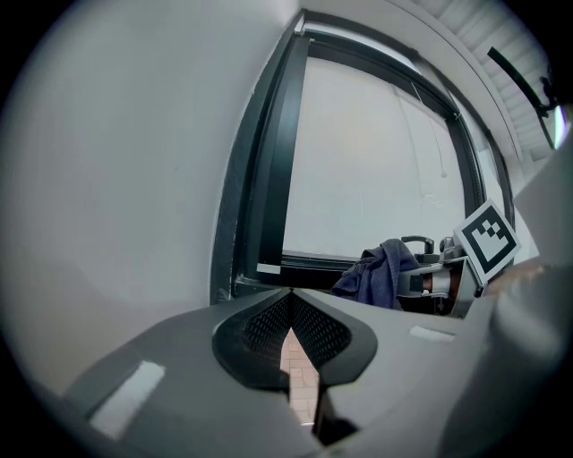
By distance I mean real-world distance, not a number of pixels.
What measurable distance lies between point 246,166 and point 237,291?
179mm

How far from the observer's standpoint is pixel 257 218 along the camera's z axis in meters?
0.190

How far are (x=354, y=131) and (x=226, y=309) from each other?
0.442 metres

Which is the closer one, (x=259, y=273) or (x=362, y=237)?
(x=259, y=273)

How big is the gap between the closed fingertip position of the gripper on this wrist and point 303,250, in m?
0.175

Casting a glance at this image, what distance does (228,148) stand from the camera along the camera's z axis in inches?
7.20

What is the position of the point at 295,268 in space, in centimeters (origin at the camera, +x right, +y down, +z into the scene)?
(1.1, 6.3, 19.1)

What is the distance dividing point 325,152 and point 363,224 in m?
0.193

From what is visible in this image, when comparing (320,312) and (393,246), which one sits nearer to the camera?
(320,312)

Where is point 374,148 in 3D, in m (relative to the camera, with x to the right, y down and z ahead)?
(0.235, -0.211, 0.305)

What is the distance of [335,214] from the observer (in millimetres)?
291

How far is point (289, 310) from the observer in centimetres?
9.9

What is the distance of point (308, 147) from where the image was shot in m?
0.295

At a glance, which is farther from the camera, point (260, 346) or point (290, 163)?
point (290, 163)

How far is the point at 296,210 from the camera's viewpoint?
0.286 metres

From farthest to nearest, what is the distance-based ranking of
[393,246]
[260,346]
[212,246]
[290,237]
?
[290,237] > [212,246] > [393,246] > [260,346]

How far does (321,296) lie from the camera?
0.092 meters

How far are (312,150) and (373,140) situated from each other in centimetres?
19.1

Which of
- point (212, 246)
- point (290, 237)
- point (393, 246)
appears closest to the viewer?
point (393, 246)

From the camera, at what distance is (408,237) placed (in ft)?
0.827

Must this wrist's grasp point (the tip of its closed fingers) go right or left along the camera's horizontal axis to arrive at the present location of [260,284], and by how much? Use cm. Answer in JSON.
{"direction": "left", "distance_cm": 4.8}

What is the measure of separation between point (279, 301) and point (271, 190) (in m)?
0.147

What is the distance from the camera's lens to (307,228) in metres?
0.286

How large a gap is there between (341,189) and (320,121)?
19.6 cm

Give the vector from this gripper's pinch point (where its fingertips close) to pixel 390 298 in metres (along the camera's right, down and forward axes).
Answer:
(0.105, 0.027, 0.008)

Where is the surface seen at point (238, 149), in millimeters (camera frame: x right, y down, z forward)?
(-77, -118, 187)

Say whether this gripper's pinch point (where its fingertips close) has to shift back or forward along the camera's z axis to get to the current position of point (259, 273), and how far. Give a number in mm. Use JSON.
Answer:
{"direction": "forward", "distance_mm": 74}
